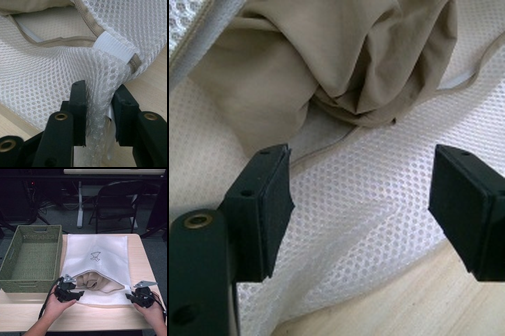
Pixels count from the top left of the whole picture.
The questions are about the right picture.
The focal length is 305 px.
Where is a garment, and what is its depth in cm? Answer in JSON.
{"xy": [339, 63], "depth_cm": 13.4}
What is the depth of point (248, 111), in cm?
14.4
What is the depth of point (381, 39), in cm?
13.3
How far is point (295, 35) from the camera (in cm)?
12.6
